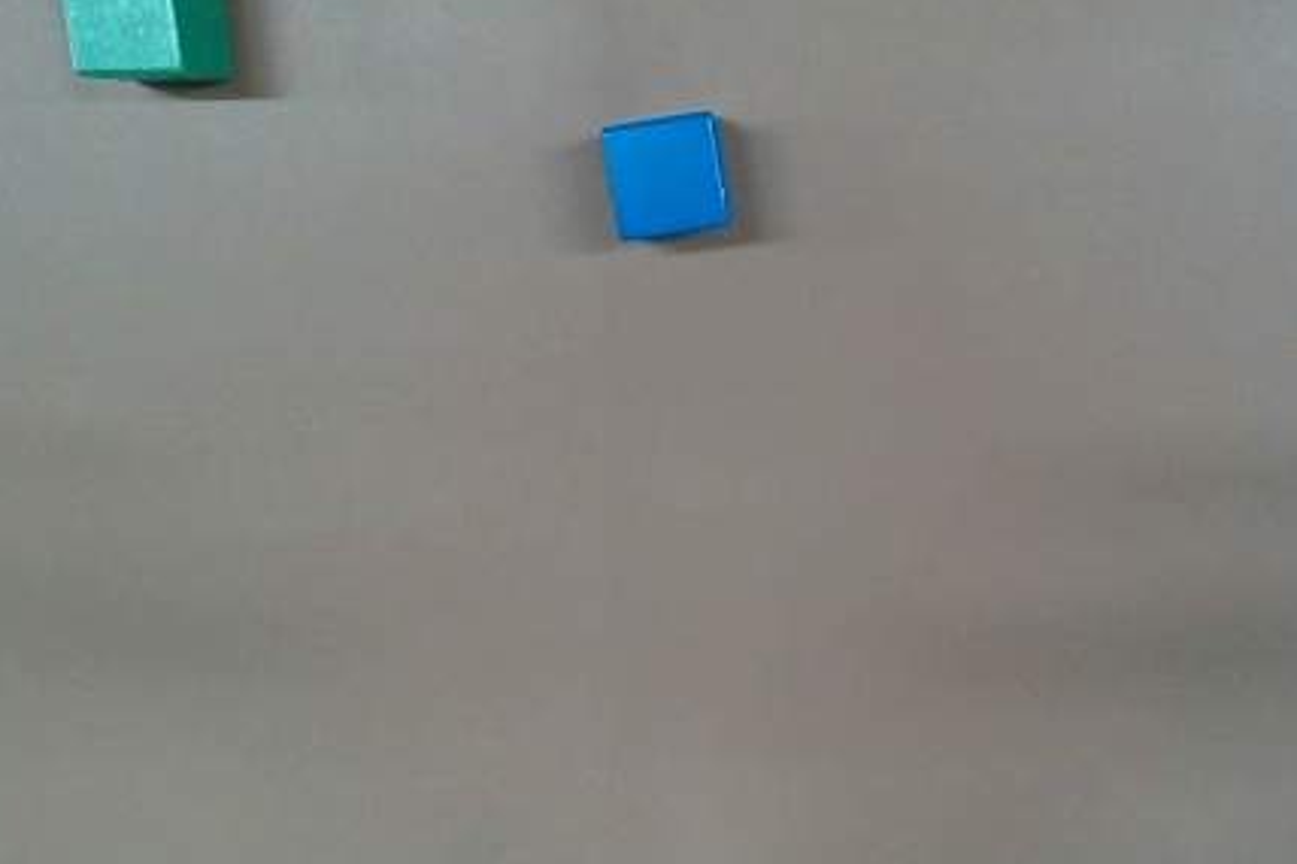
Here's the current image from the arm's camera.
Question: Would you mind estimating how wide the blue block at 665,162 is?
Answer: 1.9 inches wide.

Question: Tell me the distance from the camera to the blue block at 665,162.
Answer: About 19.7 inches.

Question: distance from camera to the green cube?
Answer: The camera is 19.4 inches from the green cube.

